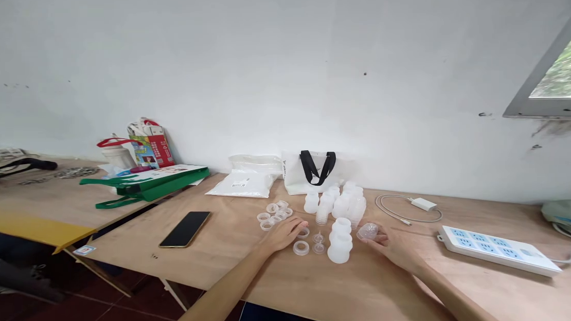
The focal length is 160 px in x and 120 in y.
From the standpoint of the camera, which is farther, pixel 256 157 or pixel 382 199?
pixel 256 157

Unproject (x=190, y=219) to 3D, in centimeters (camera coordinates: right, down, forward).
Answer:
(-32.4, 26.4, 54.7)

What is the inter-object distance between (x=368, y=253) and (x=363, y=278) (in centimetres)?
9.1

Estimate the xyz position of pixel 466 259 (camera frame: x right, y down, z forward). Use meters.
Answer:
(0.465, 0.336, 0.382)

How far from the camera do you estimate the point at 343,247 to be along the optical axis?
36.0cm

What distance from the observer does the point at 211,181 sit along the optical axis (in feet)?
2.720

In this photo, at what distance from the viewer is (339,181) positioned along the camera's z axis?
0.723m

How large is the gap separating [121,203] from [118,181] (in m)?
0.121

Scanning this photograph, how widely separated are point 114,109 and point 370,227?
1.524m

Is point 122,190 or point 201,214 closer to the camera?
point 201,214

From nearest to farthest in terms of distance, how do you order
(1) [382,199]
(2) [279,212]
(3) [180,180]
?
(2) [279,212] < (1) [382,199] < (3) [180,180]

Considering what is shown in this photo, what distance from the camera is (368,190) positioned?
2.393ft

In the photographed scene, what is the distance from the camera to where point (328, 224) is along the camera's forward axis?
0.515 m

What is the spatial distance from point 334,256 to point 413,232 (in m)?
0.305

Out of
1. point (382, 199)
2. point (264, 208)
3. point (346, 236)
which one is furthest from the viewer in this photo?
point (382, 199)

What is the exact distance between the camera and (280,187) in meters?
0.780

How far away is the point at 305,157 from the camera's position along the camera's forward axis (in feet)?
1.909

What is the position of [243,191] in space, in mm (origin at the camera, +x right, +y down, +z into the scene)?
(-173, 173, 673)

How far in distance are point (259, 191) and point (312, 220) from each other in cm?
25.5

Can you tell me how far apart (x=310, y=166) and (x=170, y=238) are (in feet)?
1.688

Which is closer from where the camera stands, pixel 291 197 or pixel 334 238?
pixel 334 238

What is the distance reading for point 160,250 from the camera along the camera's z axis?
428 mm

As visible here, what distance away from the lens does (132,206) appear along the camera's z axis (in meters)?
0.635
